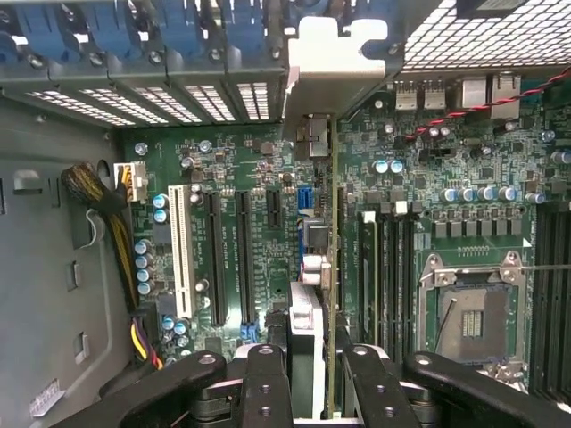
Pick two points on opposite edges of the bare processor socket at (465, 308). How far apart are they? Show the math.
Actual size ≈ 7.6 cm
Edges: (419, 308), (525, 308)
Apparent size = 525 - 419 = 106 px
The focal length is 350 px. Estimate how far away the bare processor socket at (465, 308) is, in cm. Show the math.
Depth = focal length * actual size / apparent size = 350 * 7.6 / 106 = 25.1 cm
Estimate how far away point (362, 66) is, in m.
0.096
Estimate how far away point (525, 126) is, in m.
0.234
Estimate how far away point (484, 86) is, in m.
0.202
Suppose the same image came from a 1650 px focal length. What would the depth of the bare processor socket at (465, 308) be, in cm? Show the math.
Depth = focal length * actual size / apparent size = 1650 * 7.6 / 106 = 118.3 cm
